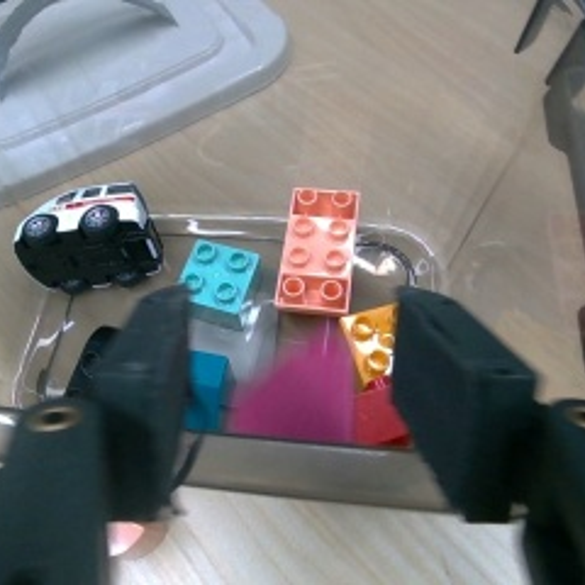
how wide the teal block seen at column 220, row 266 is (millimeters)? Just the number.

33

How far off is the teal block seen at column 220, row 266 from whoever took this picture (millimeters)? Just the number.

242

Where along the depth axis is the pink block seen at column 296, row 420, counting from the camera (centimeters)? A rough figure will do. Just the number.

20

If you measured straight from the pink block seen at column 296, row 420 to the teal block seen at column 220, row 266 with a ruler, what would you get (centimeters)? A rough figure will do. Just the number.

8

